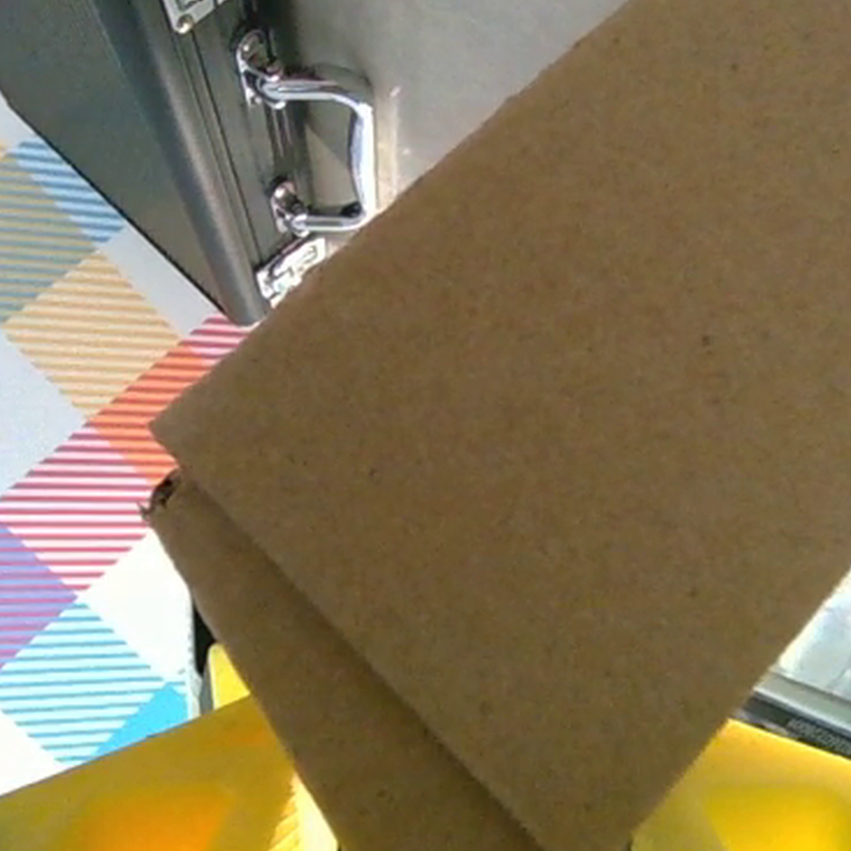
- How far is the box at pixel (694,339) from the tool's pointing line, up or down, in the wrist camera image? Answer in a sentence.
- Offset is 4 centimeters up.
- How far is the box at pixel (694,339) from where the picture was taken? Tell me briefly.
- About 7 centimeters.
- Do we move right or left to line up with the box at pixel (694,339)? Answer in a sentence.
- I'd say right.
